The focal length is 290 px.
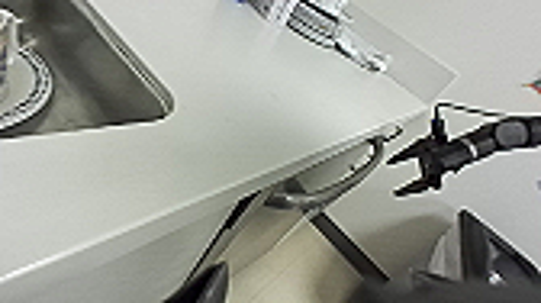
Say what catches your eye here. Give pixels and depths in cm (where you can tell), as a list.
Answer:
- dishwasher (265, 230)
- curved bar handle (339, 188): 55.3 cm

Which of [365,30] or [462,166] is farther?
[365,30]

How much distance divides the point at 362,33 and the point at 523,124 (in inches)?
34.25

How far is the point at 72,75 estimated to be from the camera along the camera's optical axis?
1.480 feet

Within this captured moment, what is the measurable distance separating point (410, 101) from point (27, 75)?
1.141 m

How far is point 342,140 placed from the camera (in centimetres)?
52.1

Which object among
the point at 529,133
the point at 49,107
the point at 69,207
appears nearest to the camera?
the point at 69,207

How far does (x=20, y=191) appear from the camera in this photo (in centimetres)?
19.1

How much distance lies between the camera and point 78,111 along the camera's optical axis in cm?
42.9

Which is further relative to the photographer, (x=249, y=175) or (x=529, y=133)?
(x=529, y=133)

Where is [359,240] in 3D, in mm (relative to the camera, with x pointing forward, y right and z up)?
(1592, 483, -483)

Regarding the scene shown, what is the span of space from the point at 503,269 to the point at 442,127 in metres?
0.811

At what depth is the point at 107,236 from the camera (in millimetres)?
197

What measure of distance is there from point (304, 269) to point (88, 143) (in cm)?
139.4

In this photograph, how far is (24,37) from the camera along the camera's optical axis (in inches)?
19.28

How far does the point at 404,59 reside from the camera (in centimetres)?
127.5

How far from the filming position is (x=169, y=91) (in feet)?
1.173

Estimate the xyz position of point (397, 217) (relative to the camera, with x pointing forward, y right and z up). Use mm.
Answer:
(1458, 635, -330)
